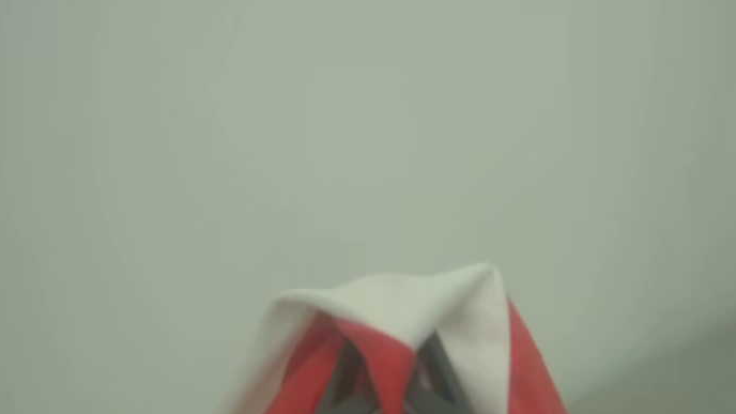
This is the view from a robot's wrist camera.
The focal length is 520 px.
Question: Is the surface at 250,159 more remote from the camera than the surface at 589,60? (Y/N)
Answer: N

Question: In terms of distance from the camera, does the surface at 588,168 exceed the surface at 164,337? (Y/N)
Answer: Y

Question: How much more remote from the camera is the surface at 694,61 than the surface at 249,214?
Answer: roughly 30.5 centimetres

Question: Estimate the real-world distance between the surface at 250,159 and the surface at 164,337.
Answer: roughly 20.9 centimetres

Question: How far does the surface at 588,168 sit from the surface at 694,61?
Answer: roughly 29.8 centimetres

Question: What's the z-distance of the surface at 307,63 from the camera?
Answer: roughly 60.1 centimetres

